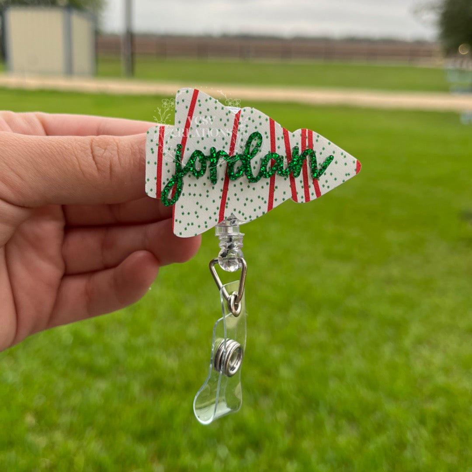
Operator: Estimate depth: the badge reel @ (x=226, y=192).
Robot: 9.3 in.
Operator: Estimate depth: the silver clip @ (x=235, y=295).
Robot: 9.7 in.
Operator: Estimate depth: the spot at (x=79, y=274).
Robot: 12.6 in.
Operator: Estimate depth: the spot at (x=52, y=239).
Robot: 12.0 in.
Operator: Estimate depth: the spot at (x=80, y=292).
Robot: 12.5 in.
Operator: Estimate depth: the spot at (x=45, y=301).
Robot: 12.2 in.
